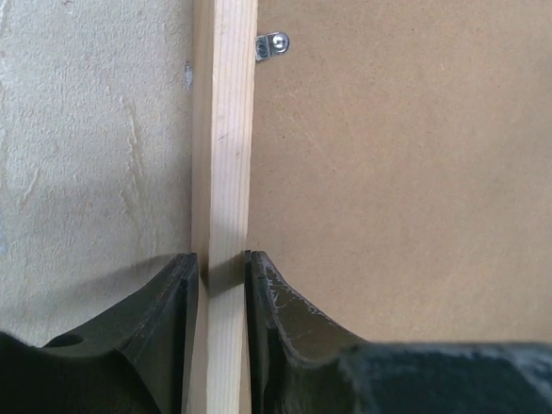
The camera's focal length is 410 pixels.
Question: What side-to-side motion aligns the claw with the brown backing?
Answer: About 112 mm to the right, I think.

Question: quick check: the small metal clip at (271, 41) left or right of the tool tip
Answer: Easy: right.

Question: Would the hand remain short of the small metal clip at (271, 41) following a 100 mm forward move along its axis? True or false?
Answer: False

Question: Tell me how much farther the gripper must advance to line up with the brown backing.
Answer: 51 mm more.

